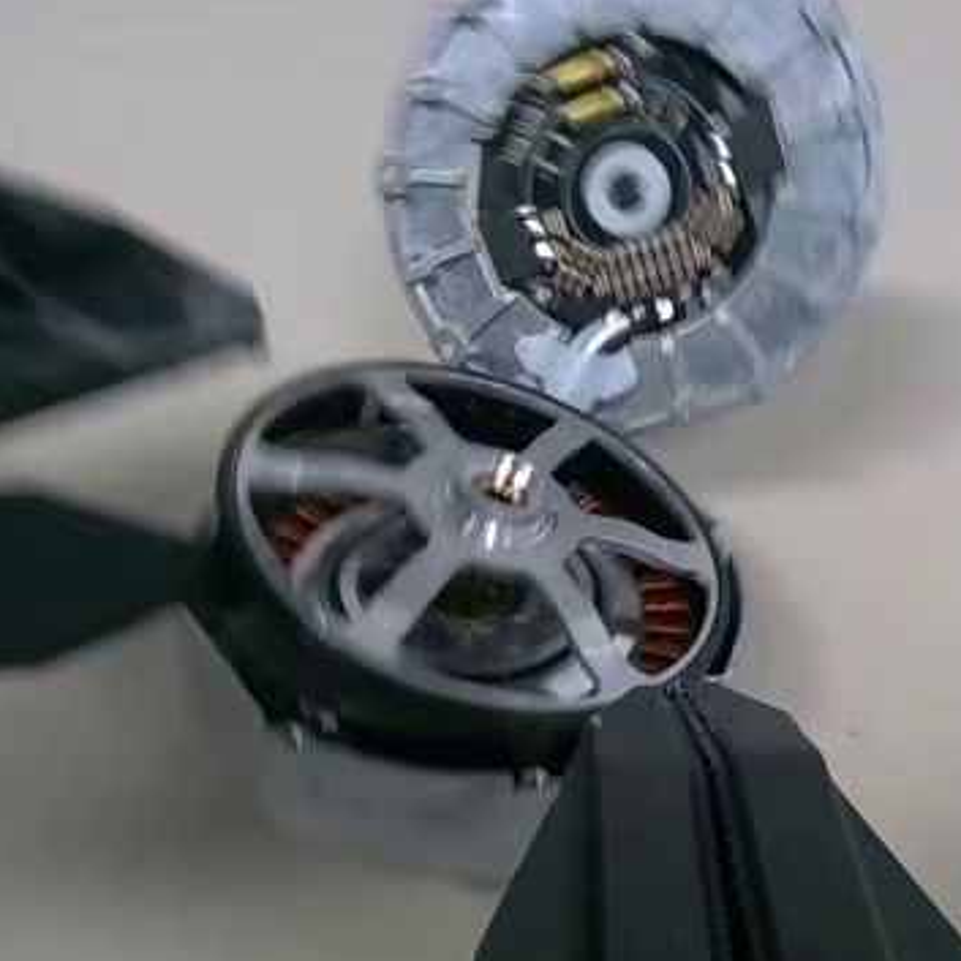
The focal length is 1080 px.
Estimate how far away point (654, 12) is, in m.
0.184
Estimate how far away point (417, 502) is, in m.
0.182
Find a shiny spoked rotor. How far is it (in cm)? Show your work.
Location: (464, 540)
Opposite edges: (240, 432), (717, 658)
Span in the image = √((717 − 240)² + (658 − 432)²) = 528 px
Physical span ≈ 8.7 cm
Distance = focal length × physical span ÷ span in the image = 1080 × 8.7 ÷ 528 = 17.8 cm
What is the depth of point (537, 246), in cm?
21.0
